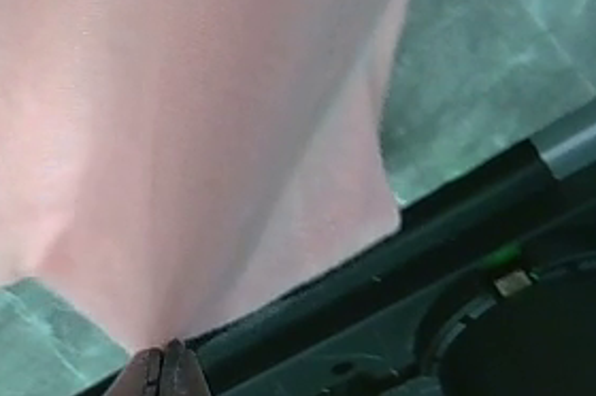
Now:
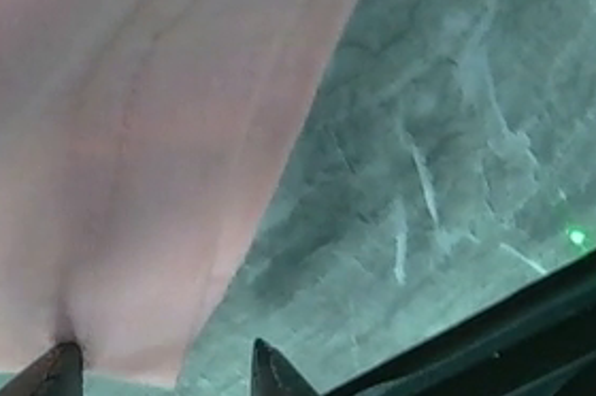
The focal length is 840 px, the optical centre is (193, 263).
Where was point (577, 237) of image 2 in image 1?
[426, 171]
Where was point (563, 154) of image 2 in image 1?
[391, 95]
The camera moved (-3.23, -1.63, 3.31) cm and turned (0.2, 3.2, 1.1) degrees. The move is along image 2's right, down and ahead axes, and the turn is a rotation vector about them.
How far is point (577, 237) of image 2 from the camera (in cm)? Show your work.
Match in image 1: (426, 171)
Lens distortion: small
Corrected for the turn = (426, 171) rotated by (-0.2, -3.2, -1.1) degrees = (374, 171)
Parallax in x = 374 − 577 = -203 px
Pixels from centre = 374 − 193 = 181 px
Depth = (focal length × move right − pixels from centre × move ahead) / parallax = (840 × (-3.23) − 181 × 3.31) / (-203) = (-2713.2 − 599.11) / (-203) = -3312.31 / (-203) = 16.3 cm
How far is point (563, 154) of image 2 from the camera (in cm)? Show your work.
Match in image 1: (391, 95)
Lens distortion: small
Corrected for the turn = (391, 95) rotated by (-0.2, -3.2, -1.1) degrees = (339, 97)
Parallax in x = 339 − 563 = -224 px
Pixels from centre = 339 − 193 = 146 px
Depth = (focal length × move right − pixels from centre × move ahead) / parallax = (840 × (-3.23) − 146 × 3.31) / (-224) = (-2713.2 − 483.26) / (-224) = -3196.46 / (-224) = 14.3 cm
